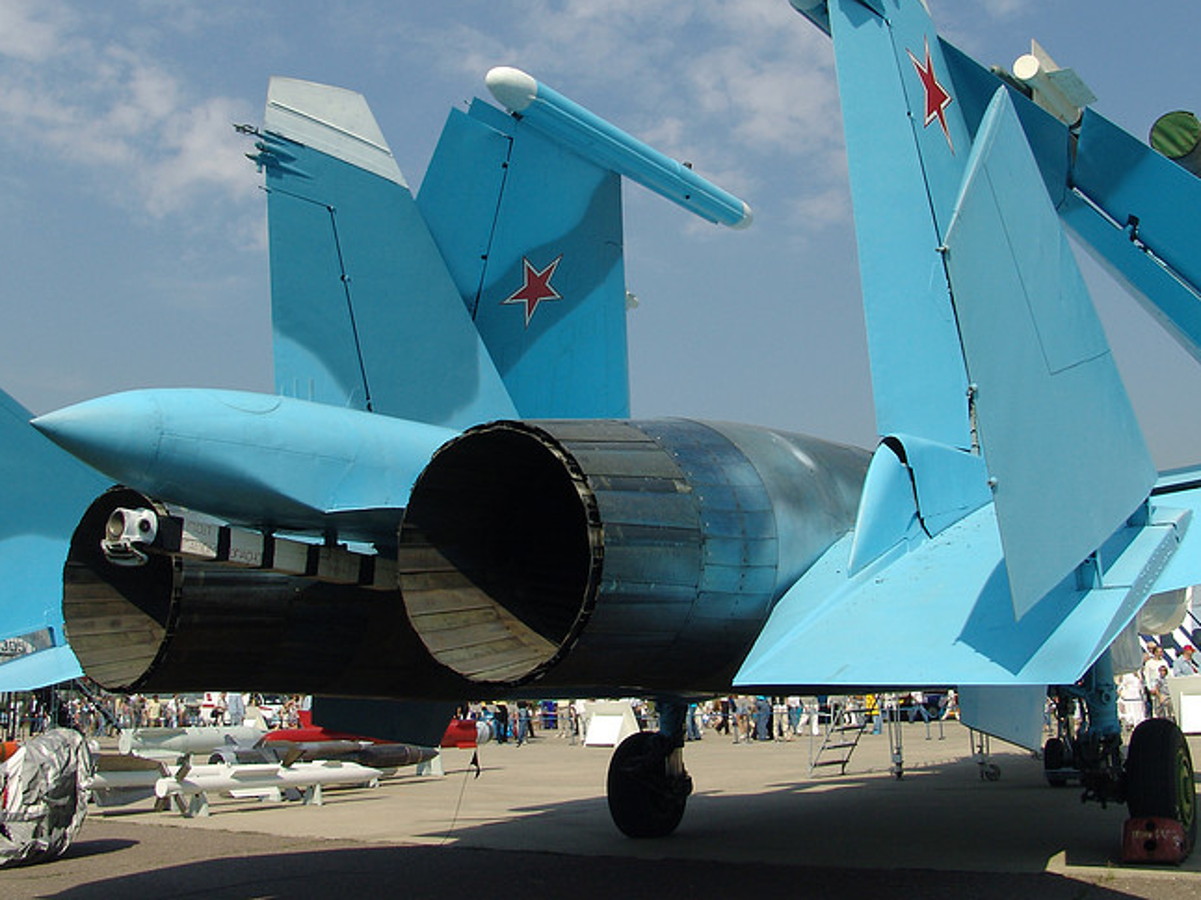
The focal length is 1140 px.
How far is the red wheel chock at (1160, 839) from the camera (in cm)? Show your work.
Opposite edges: (1121, 842), (1191, 842)
Real size ≈ 35.0 cm
Size in pixels = 1191 - 1121 = 70 px
Depth = focal length × real size / size in pixels = 1140 × 35.0 / 70 = 570.0 cm
